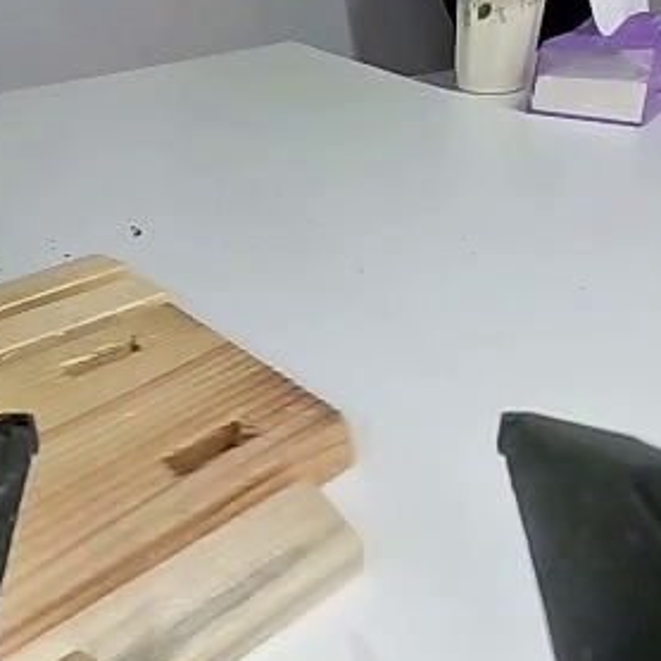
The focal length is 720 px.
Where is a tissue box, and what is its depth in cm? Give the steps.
Location: (621, 77)
Edge pixels: (611, 119), (618, 27)
Size in pixels = √((618 − 611)² + (119 − 27)²) = 92 px
Actual size ≈ 7.1 cm
Distance from the camera = focal length × actual size / size in pixels = 720 × 7.1 / 92 = 55.6 cm
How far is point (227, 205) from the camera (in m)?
0.51
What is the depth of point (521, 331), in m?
0.35
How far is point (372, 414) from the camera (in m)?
0.31
